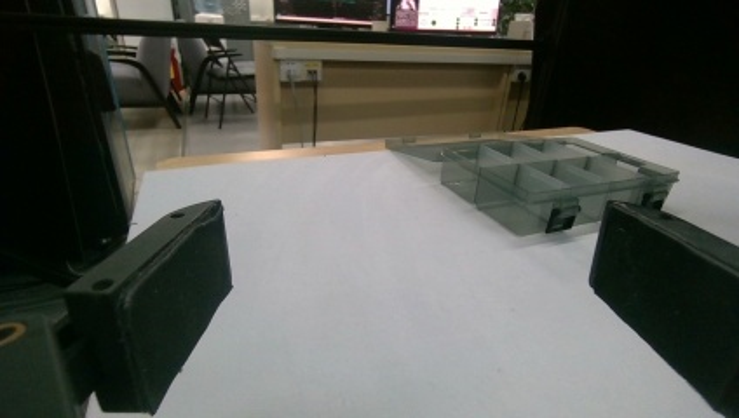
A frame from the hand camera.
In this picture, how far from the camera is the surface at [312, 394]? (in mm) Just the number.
182
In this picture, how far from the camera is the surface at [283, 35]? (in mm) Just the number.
857
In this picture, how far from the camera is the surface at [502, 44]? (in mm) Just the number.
1047
